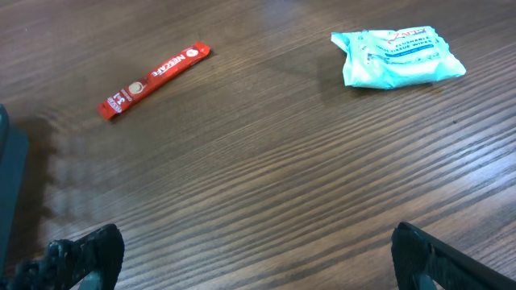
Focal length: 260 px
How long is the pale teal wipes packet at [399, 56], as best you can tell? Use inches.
About 4.4 inches.
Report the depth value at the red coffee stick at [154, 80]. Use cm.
About 32.2 centimetres.
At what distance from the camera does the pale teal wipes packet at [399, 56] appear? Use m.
About 0.270 metres.
